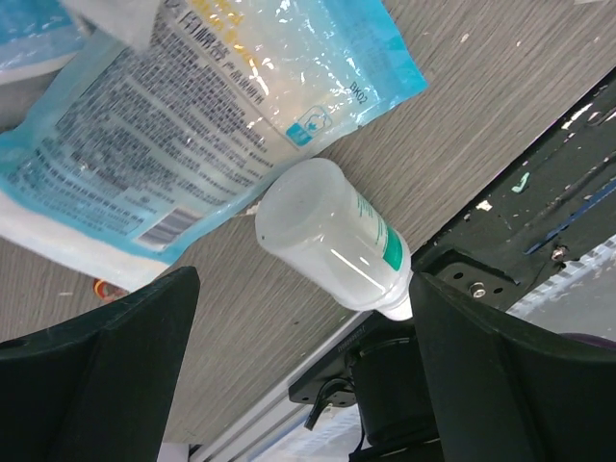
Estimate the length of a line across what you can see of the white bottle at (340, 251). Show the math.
Actual size ≈ 4.1 cm
Endpoints: (317, 284), (372, 208)
Apparent size = √((372 - 317)² + (284 - 208)²) = 94 px
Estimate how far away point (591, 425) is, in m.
0.058
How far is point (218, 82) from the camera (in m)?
0.128
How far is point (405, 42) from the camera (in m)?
0.139
